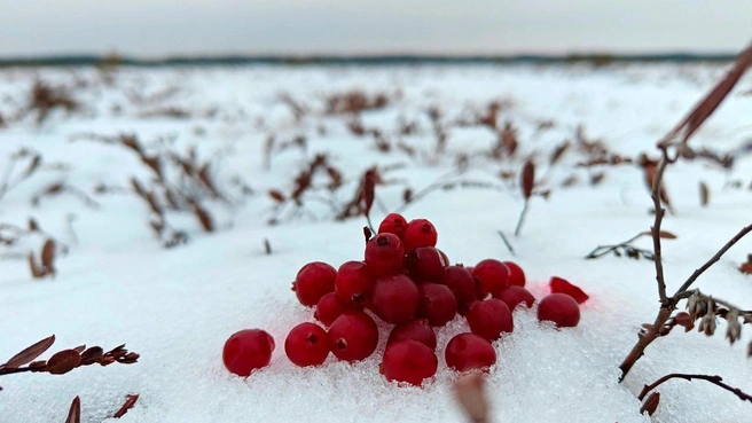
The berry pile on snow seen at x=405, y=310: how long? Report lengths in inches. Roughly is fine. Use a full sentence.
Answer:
The real-world length of the berry pile on snow seen at x=405, y=310 comes to approximately 3 inches.
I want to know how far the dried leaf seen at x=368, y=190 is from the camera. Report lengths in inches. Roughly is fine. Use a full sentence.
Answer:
The distance from the camera to the dried leaf seen at x=368, y=190 is 7 inches.
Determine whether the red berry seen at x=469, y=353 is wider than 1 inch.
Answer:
No.
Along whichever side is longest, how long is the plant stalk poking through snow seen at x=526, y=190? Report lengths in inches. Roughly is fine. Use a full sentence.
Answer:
At its longest, the plant stalk poking through snow seen at x=526, y=190 measures roughly 1 inch.
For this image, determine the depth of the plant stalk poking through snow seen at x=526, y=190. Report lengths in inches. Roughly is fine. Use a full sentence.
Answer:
As far as I can tell, the plant stalk poking through snow seen at x=526, y=190 is 9 inches from the camera.
